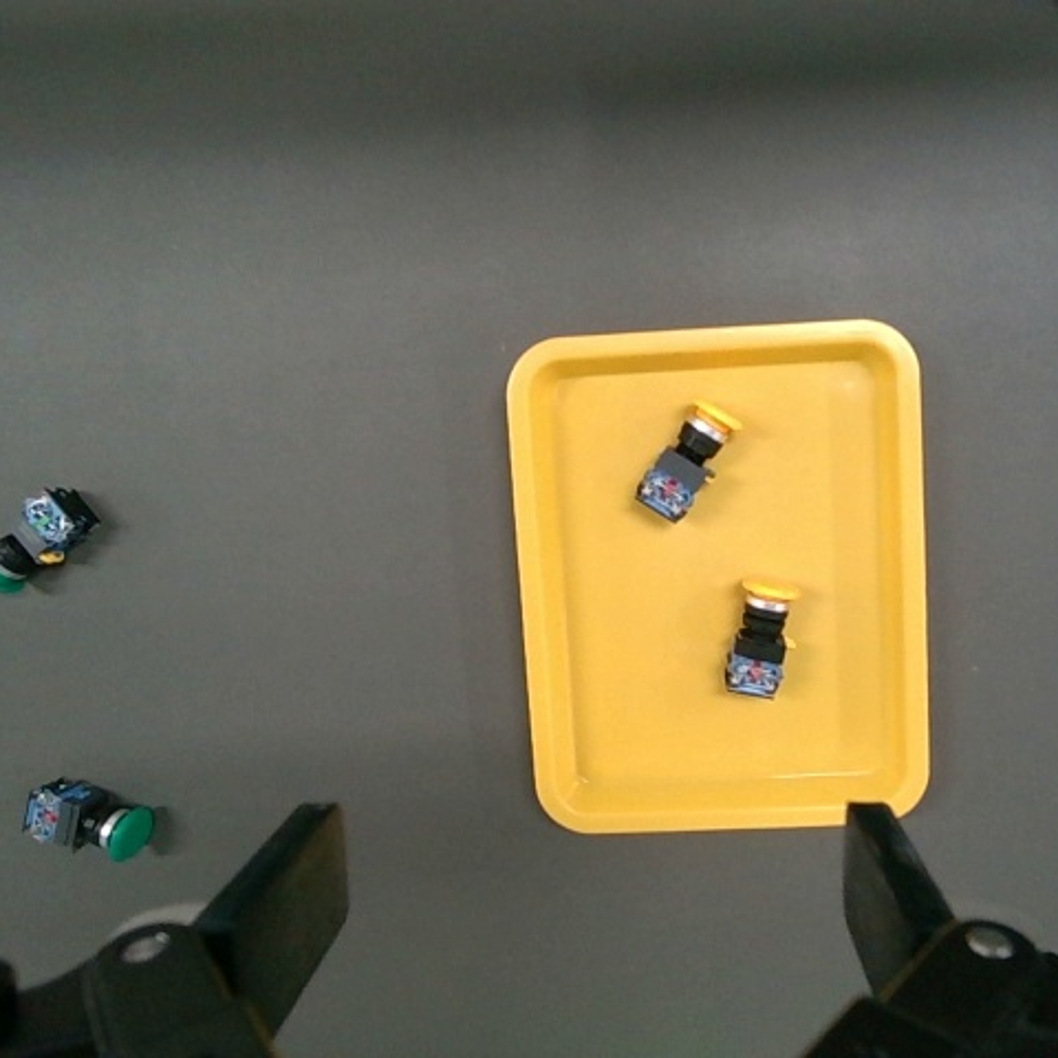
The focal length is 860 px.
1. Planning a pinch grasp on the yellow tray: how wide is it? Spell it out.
Two hundred sixty-four millimetres
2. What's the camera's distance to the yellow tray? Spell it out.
Five hundred seventy-nine millimetres
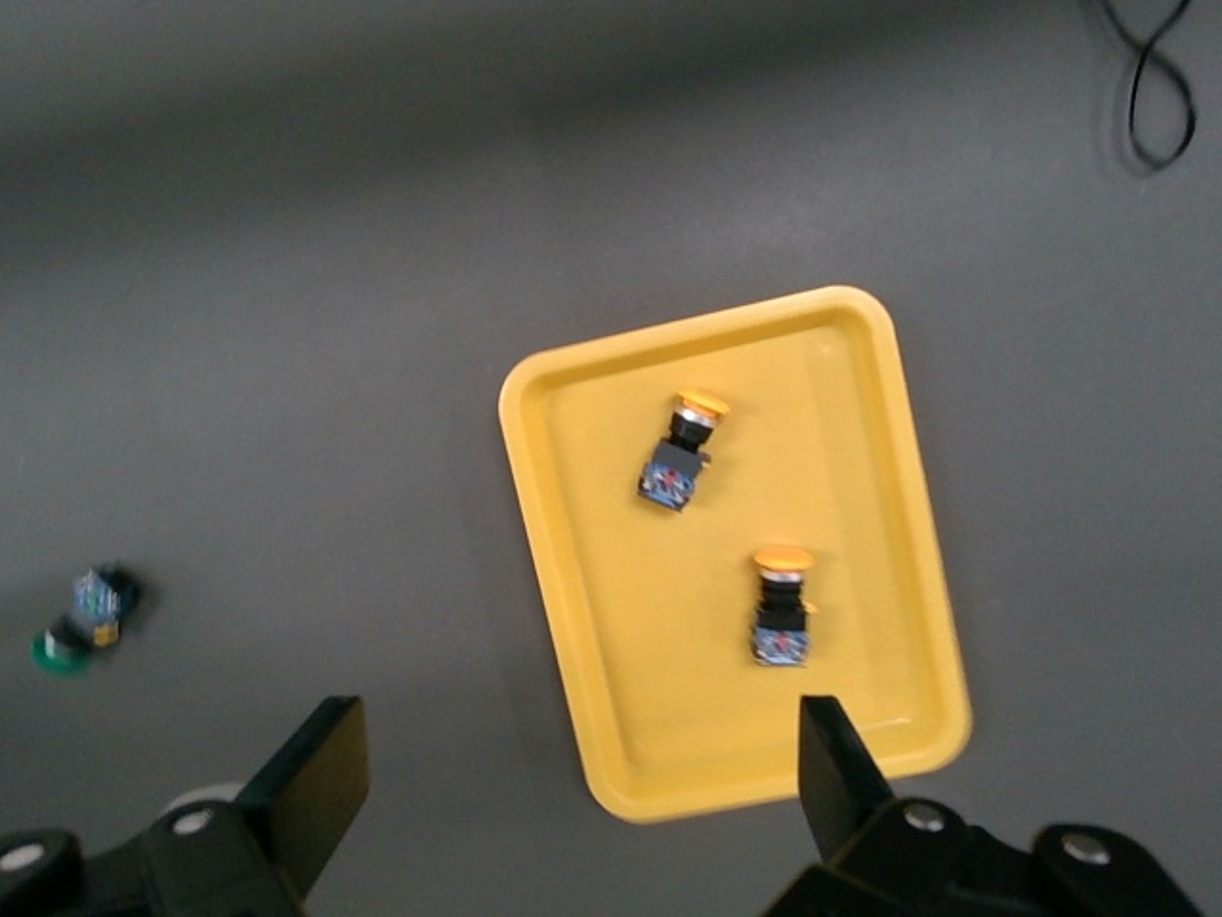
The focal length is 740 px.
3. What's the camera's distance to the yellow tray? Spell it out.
Five hundred thirty-eight millimetres
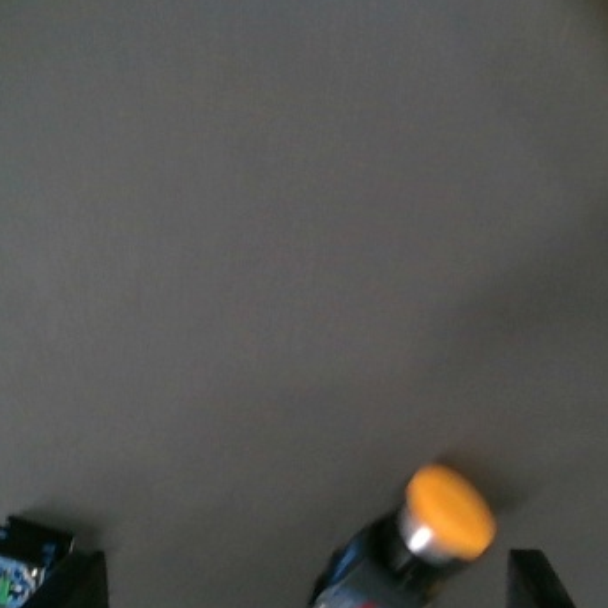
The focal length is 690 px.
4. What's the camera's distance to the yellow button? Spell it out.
Two hundred sixty-six millimetres
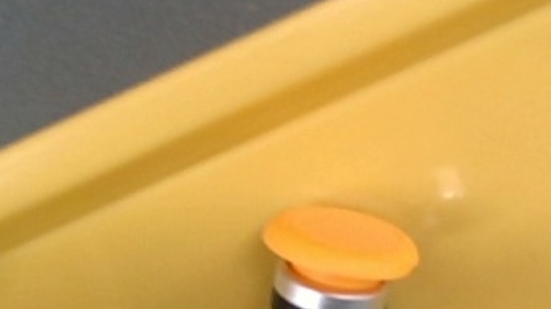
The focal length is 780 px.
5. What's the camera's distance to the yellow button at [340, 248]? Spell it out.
One hundred eighty millimetres
